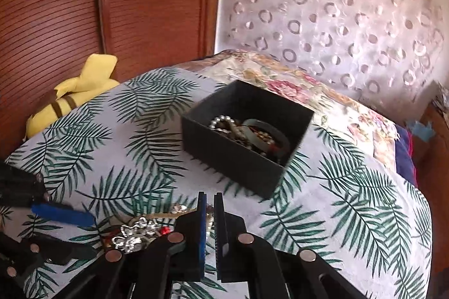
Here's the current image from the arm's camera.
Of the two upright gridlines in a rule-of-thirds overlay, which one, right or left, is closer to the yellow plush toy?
left
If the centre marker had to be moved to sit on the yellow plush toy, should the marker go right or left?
left
